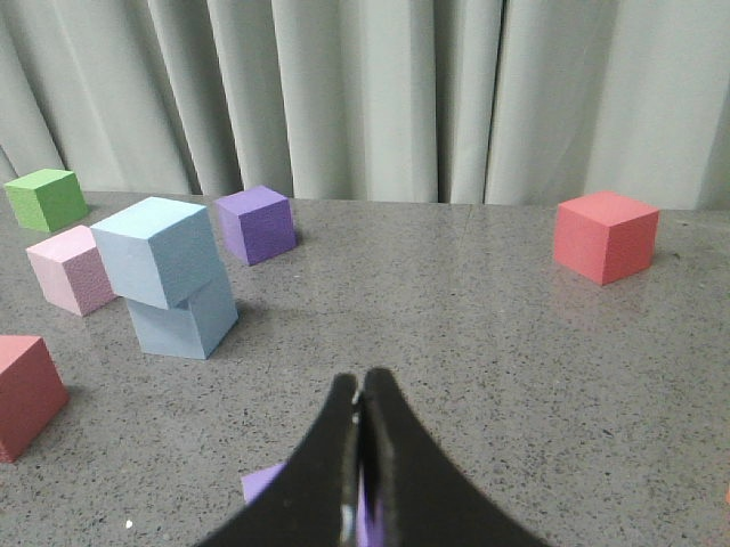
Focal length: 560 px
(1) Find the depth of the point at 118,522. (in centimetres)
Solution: 33.3 centimetres.
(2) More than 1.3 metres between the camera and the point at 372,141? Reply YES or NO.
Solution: NO.
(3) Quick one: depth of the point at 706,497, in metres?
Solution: 0.314 metres.
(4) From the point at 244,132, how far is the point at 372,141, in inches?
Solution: 6.9 inches.
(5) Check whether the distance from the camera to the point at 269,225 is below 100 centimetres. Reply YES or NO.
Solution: YES.
